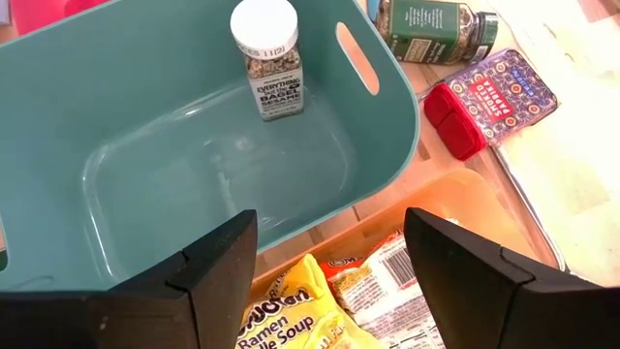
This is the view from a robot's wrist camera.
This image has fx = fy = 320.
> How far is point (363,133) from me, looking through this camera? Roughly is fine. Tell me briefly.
Point (363,133) sits about 257 mm away.
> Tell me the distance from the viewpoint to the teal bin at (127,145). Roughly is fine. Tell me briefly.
Approximately 300 mm.
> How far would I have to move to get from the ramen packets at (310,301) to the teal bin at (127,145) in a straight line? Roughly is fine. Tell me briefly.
225 mm
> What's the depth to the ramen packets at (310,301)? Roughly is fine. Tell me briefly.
Approximately 212 mm.
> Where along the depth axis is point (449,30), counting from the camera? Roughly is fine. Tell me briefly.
Point (449,30) sits about 281 mm away.
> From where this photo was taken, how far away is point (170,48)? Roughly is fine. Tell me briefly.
250 mm or so.
